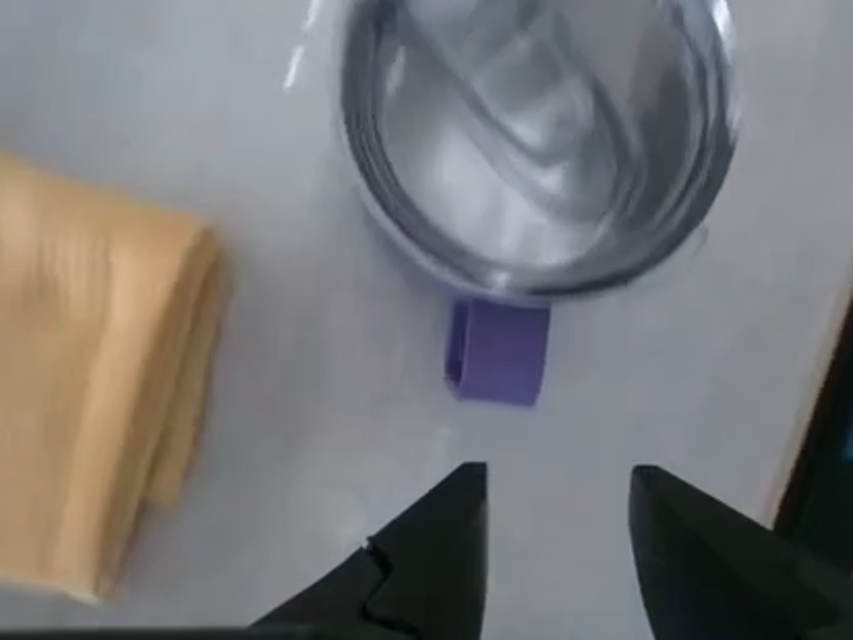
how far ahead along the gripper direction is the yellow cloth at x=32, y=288 0.119 m
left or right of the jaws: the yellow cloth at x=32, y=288 left
